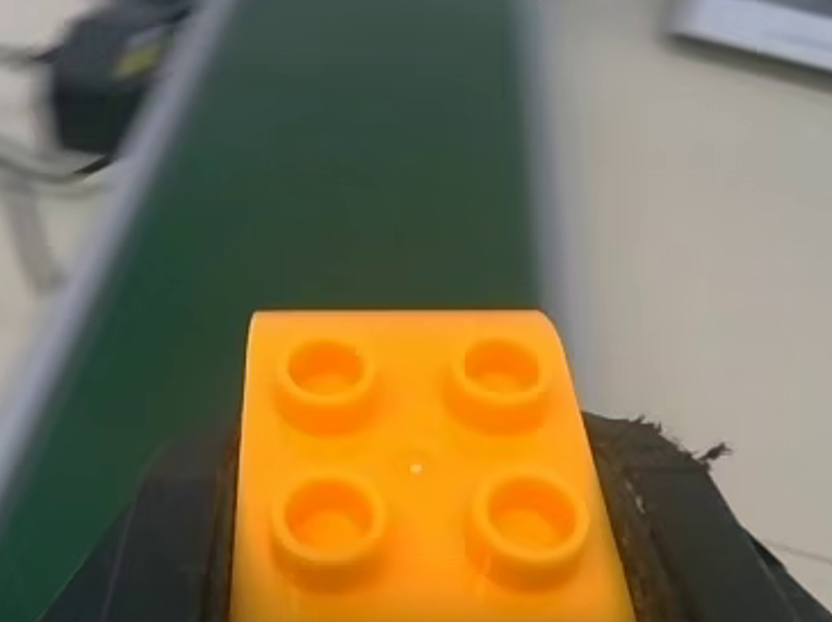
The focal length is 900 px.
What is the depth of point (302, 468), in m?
0.078
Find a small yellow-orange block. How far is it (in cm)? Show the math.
Pixel: (416, 493)
Opposite edges: (235, 539), (612, 539)
Span in the image = 612 - 235 = 377 px
Actual span ~ 3.1 cm
Depth = focal length * actual span / span in the image = 900 * 3.1 / 377 = 7.4 cm
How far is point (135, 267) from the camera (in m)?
0.179
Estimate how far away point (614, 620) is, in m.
0.070
